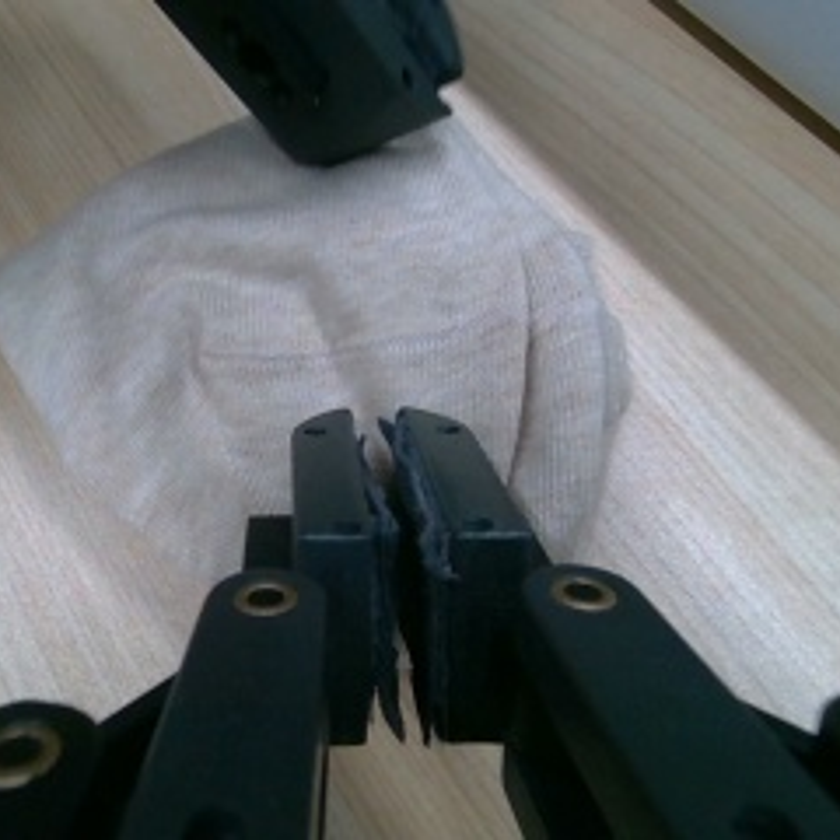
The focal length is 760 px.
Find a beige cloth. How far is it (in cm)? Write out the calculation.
Location: (257, 292)
Edge pixels: (11, 360), (616, 330)
Size in pixels = √((616 - 11)² + (360 - 330)²) = 606 px
Physical size ≈ 8.5 cm
Distance from the camera = focal length · physical size / size in pixels = 760 · 8.5 / 606 = 10.7 cm
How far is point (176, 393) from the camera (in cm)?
9.9
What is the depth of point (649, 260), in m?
0.14
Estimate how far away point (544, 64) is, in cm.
15.3
